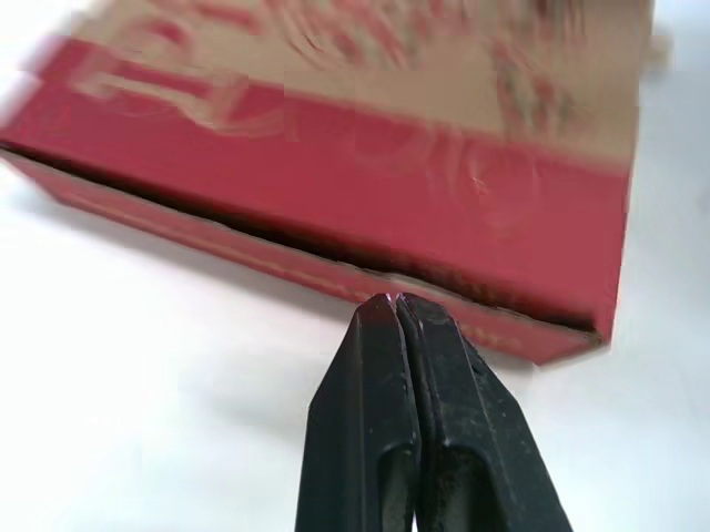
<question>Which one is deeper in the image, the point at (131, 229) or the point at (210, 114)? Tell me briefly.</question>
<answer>That would be the point at (131, 229).</answer>
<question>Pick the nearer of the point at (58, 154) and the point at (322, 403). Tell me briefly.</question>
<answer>The point at (322, 403), it seems.</answer>
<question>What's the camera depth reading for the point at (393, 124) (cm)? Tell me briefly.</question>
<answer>Maybe 14.8 centimeters.</answer>
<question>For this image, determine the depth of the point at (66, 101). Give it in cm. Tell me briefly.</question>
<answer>That's 15.9 centimeters.</answer>
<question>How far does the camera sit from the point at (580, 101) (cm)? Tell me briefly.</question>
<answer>Close to 14.9 centimeters.</answer>
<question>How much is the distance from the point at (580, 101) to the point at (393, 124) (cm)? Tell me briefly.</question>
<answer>They're about 6.5 centimeters apart.</answer>
